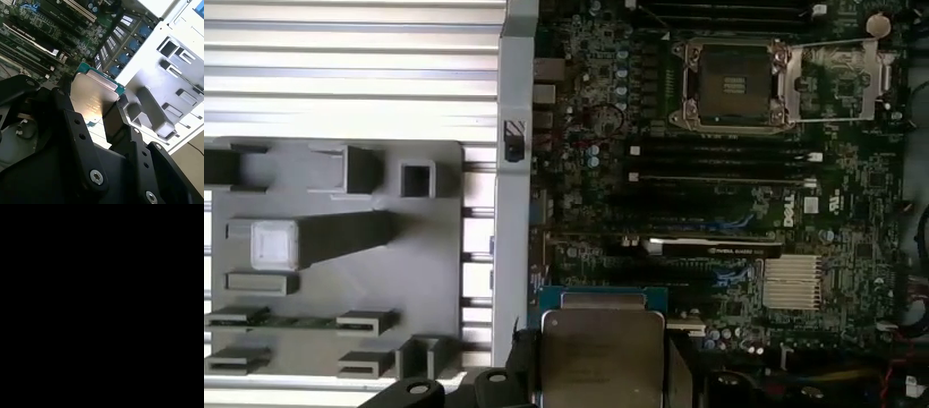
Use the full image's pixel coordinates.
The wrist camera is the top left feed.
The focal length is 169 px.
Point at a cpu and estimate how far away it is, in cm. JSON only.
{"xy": [92, 100], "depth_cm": 14.8}
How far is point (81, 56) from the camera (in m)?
0.344
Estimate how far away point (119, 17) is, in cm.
30.3
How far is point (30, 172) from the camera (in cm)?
6.1
